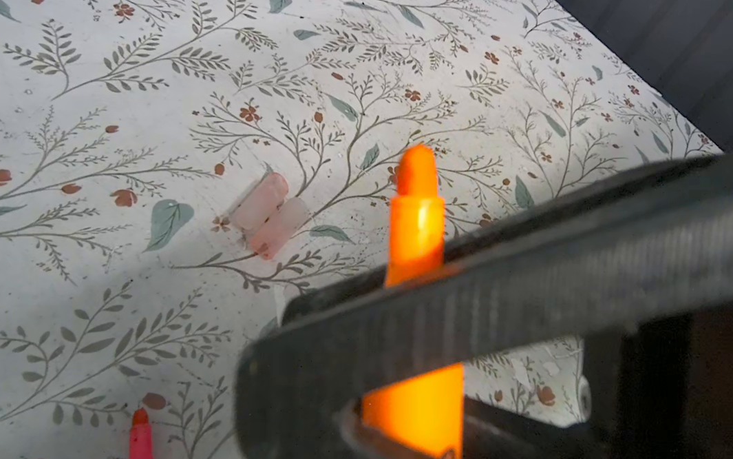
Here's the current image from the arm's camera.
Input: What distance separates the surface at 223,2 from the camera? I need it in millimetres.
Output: approx. 373 millimetres
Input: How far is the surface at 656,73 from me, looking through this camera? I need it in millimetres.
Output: approx. 581 millimetres
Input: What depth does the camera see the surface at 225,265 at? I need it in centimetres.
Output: approx. 25.1 centimetres
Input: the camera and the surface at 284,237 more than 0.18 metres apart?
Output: yes
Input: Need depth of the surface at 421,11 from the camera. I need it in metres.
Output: approx. 0.464 metres
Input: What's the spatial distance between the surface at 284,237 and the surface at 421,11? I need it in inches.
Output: approx. 12.0 inches
